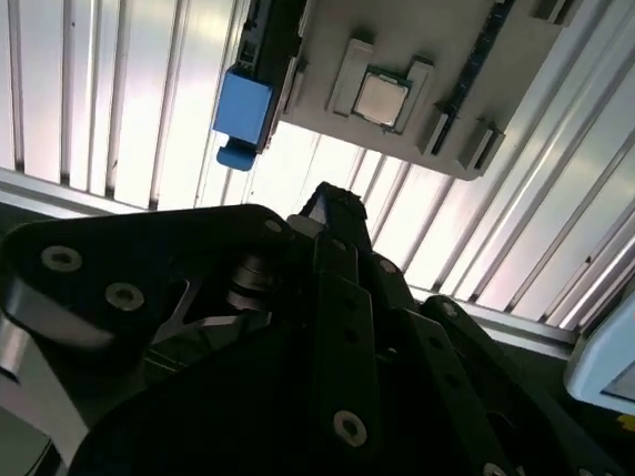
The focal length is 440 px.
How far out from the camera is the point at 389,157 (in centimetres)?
36.7

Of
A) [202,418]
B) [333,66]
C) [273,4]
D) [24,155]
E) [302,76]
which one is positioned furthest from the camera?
[24,155]

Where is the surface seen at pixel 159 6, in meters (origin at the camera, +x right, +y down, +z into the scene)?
(-0.114, -0.168, 0.313)

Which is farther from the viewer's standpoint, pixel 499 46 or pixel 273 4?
pixel 499 46

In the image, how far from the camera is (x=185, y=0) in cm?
31.1

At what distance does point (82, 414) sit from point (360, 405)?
4.1 cm

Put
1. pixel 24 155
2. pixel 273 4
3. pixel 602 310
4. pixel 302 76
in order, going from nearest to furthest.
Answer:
pixel 273 4 → pixel 302 76 → pixel 24 155 → pixel 602 310

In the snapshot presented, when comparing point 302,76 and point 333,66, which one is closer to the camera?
point 302,76

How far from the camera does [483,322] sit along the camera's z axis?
1.505 feet

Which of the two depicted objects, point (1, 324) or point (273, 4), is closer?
point (1, 324)

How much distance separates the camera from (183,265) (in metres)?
0.090

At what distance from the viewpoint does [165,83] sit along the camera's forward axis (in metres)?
0.342

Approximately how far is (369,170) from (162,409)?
33.0cm

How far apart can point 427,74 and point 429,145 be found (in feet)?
0.164

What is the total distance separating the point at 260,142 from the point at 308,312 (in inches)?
4.94

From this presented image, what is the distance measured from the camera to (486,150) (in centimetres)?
33.2

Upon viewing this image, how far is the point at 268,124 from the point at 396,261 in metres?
0.258

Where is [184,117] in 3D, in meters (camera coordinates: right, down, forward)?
(-0.108, -0.098, 0.355)

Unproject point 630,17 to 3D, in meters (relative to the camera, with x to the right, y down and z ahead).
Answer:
(0.217, -0.154, 0.308)

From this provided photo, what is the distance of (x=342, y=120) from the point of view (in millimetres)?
339

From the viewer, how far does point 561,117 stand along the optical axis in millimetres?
346

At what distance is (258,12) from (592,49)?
0.270 metres

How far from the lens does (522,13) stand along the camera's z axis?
30.0cm
